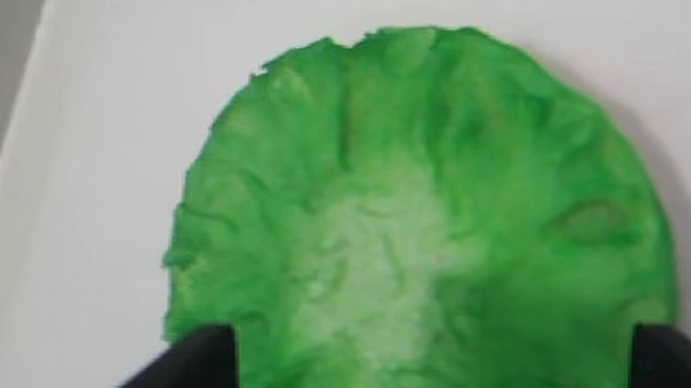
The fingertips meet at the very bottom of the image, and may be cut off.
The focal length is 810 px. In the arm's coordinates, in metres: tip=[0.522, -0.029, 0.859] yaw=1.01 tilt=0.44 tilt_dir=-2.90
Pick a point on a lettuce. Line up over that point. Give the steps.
Lettuce: at (423, 232)
Going straight down, the gripper lands at: (509, 313)
Error right in the image ≈ -0.020 m
Error up in the image ≈ 0.016 m
Image right, in the arm's axes = (cos(yaw), sin(yaw)) = (cos(1.01), sin(1.01)) = (0.532, 0.847)
Image up, in the arm's axes = (-sin(yaw), cos(yaw)) = (-0.847, 0.532)
Move = error right * image right + error up * image up = -0.020 * (0.532, 0.847) + 0.016 * (-0.847, 0.532) = (-0.024, -0.008) m
Target = tip + move = (0.522, -0.029) + (-0.024, -0.008) = (0.498, -0.037) m
Distance to move = sqrt((-0.024)^2 + (-0.008)^2) = 0.025 m
Lined up already (within 0.02 m)? 0.025 >= 0.02, so no
